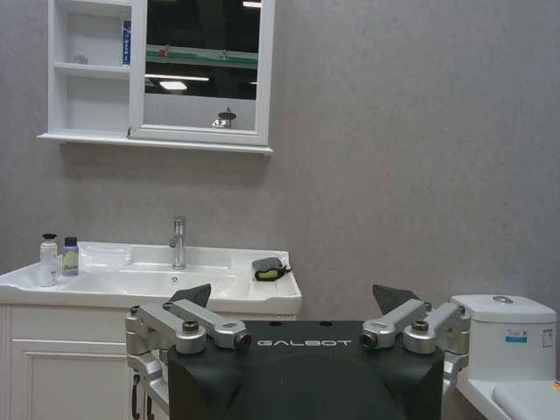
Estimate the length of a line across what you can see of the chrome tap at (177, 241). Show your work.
Real size: about 19.3 cm
Edges: (177, 216), (177, 269)
Size in pixels = 269 - 216 = 53 px
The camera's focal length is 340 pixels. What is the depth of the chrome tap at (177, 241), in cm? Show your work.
Depth = focal length * real size / size in pixels = 340 * 19.3 / 53 = 123.8 cm
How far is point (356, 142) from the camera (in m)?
1.30
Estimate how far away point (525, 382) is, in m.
1.22
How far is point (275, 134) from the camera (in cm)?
128.2
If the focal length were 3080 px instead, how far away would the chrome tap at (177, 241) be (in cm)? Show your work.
Depth = focal length * real size / size in pixels = 3080 * 19.3 / 53 = 1121.6 cm
